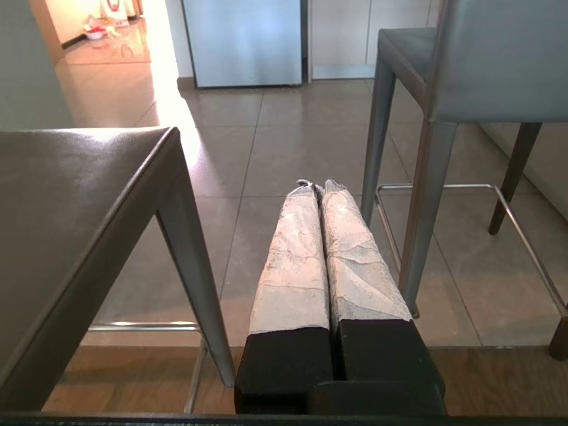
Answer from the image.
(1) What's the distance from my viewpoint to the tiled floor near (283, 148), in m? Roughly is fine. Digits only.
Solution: 1.68
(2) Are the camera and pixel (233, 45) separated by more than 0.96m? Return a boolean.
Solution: true
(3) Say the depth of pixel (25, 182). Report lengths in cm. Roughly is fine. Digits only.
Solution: 36
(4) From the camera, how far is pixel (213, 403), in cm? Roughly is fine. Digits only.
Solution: 79
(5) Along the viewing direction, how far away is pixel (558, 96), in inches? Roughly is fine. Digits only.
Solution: 20
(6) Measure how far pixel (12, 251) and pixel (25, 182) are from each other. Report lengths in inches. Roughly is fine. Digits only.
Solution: 4
